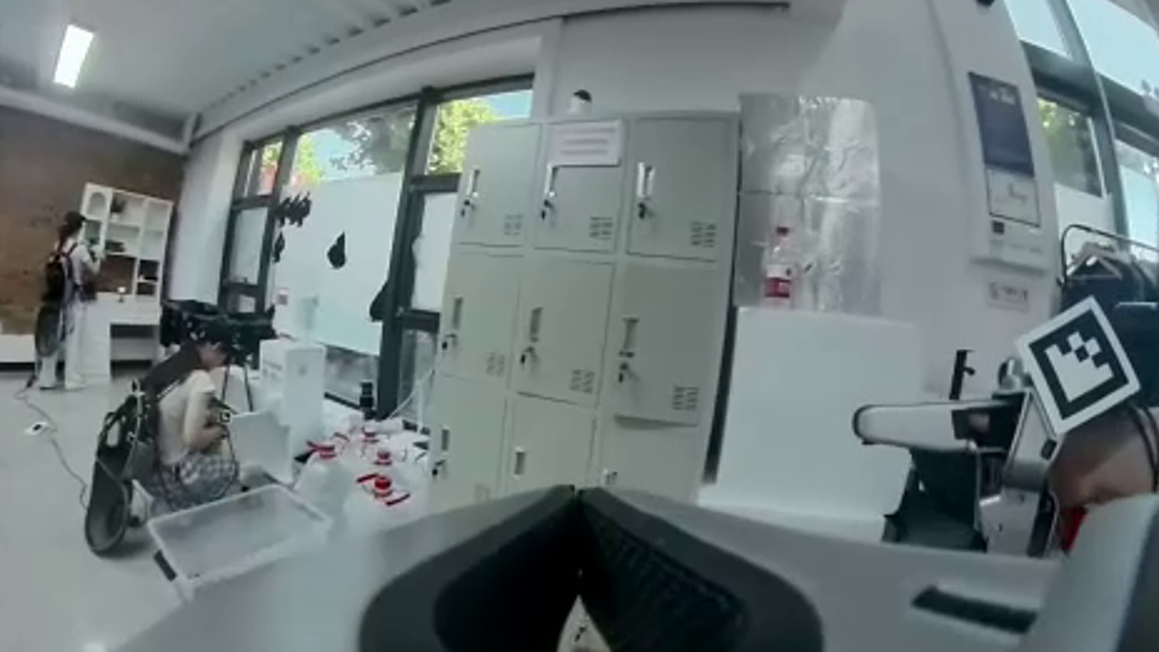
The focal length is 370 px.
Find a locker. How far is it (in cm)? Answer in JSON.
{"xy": [565, 296], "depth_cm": 110.7}
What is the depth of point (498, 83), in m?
2.099
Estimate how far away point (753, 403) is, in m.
0.884
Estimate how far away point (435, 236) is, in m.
2.145
